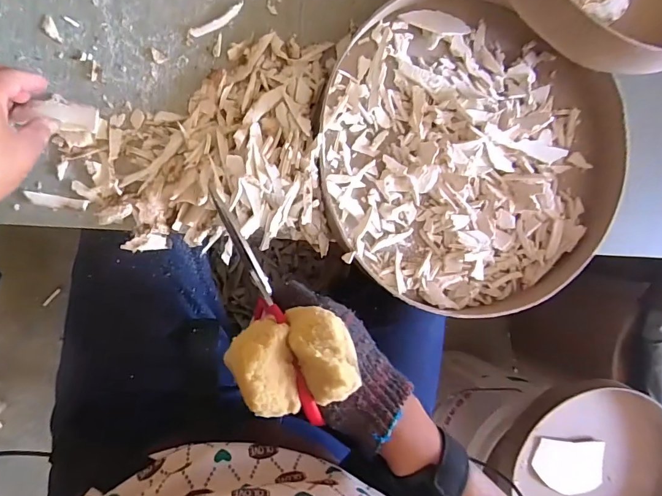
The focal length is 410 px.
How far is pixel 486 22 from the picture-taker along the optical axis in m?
0.40

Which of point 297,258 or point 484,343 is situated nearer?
point 297,258

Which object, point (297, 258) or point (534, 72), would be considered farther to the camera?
point (297, 258)

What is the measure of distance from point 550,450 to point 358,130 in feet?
1.99

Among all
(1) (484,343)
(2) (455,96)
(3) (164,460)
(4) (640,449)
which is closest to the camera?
(3) (164,460)

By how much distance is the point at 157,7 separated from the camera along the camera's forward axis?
0.34 meters

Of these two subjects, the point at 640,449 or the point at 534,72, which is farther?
the point at 640,449

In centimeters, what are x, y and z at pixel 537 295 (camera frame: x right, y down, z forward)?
(19.9, 4.5, 40.6)

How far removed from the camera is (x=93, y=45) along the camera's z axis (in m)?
0.34

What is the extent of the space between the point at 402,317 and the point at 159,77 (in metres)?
0.35

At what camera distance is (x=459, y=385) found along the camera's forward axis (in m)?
0.81

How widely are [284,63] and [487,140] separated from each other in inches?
8.01

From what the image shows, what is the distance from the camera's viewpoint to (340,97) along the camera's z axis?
0.37m

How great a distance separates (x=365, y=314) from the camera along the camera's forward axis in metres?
0.46

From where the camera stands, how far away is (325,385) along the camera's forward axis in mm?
259

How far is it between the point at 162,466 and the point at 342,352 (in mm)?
142

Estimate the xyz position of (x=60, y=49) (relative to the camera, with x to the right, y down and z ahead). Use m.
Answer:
(-0.232, -0.170, 0.330)

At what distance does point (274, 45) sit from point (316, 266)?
1.096 feet

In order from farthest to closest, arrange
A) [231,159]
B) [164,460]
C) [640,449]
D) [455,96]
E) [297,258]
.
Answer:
[640,449] > [297,258] > [455,96] > [231,159] > [164,460]

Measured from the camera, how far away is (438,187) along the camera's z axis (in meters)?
0.39

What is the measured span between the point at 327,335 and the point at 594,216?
12.90 inches

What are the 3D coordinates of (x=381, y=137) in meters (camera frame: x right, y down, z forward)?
(0.048, -0.106, 0.386)

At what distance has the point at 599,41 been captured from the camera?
1.146 feet
